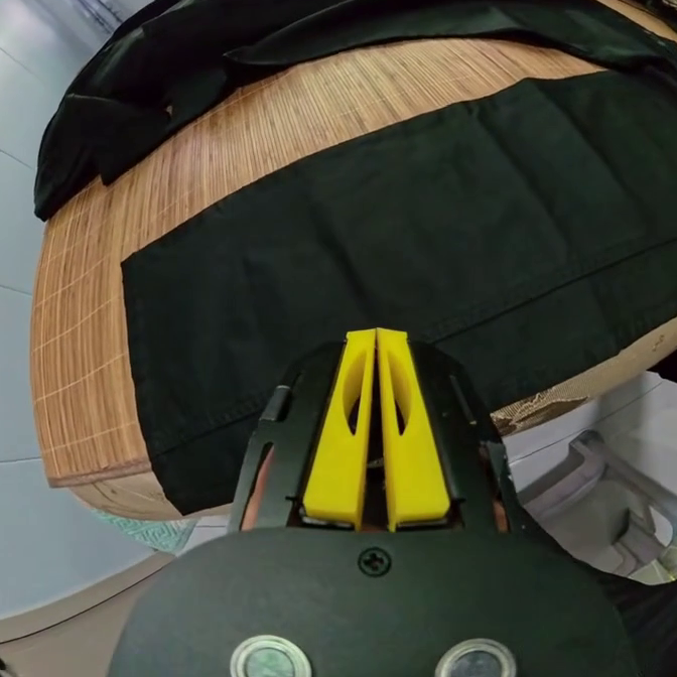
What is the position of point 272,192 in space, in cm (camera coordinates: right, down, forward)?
(-5.5, -11.4, 20.8)

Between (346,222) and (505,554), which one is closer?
(505,554)

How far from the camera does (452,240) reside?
161mm

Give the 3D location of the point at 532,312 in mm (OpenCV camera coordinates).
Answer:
(112, -15, 141)

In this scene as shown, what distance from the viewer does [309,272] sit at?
18.5cm

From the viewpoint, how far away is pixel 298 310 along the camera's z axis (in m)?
0.183

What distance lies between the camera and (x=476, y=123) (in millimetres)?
166

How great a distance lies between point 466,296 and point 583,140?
17.6cm

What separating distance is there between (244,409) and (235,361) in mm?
33

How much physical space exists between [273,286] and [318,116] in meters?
0.172

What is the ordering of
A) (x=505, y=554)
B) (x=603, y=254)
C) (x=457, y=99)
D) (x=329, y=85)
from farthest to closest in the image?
1. (x=329, y=85)
2. (x=457, y=99)
3. (x=603, y=254)
4. (x=505, y=554)

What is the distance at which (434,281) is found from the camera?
0.161 metres

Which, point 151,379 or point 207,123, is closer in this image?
point 151,379

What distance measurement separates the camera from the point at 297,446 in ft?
0.246

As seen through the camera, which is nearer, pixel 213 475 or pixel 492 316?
pixel 492 316

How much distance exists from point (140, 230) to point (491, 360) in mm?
348

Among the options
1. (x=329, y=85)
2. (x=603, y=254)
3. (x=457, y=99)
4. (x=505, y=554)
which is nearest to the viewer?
(x=505, y=554)

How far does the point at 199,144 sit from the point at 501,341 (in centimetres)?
35.1

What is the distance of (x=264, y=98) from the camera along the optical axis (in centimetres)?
24.6

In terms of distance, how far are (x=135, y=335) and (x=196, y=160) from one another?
18.9 centimetres

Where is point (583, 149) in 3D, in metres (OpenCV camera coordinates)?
(0.182, -0.148, 0.135)

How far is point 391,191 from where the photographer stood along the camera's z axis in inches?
7.01

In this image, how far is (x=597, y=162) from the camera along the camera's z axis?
0.428ft
